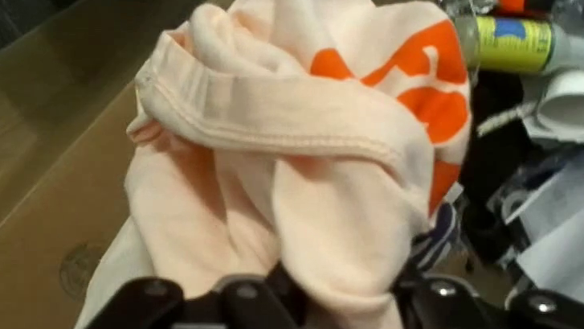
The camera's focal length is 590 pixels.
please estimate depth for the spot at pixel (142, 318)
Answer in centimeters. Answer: About 10.7 cm from the camera.
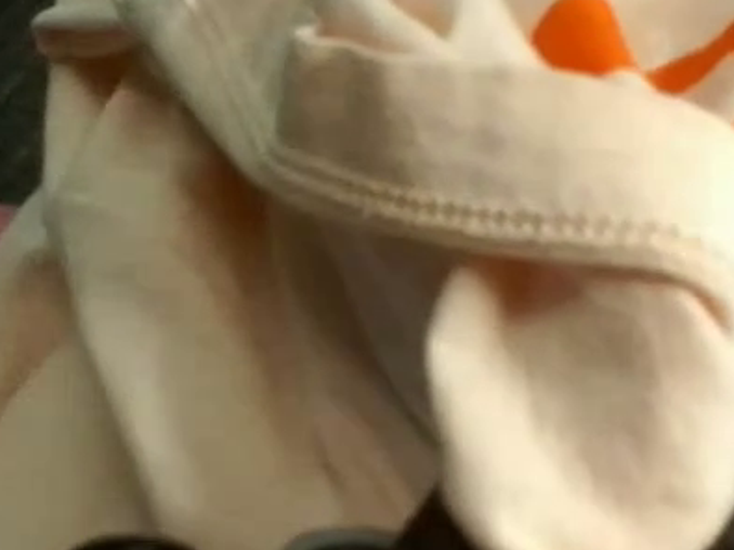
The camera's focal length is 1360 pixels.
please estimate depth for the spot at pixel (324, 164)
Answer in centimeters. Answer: About 14.5 cm from the camera.
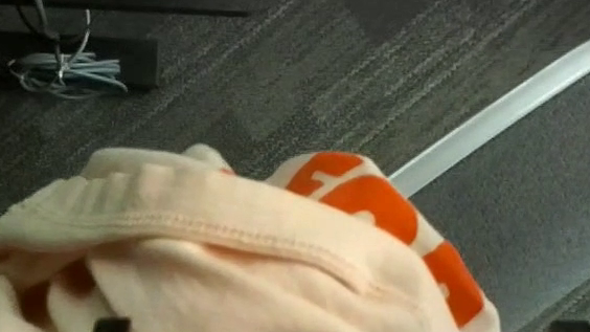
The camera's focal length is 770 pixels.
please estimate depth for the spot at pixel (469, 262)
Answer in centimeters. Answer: About 23.4 cm from the camera.
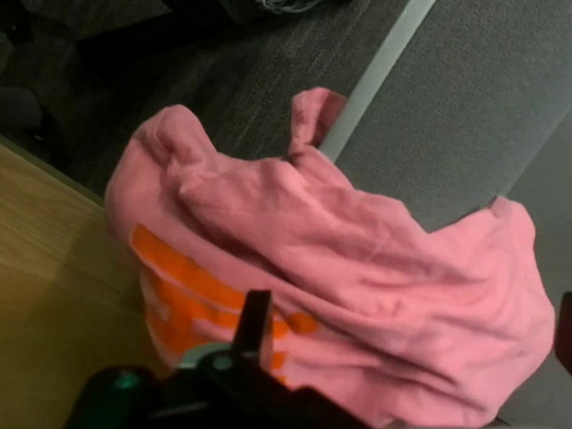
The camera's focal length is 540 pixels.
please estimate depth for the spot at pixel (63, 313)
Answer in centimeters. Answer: About 53.5 cm from the camera.
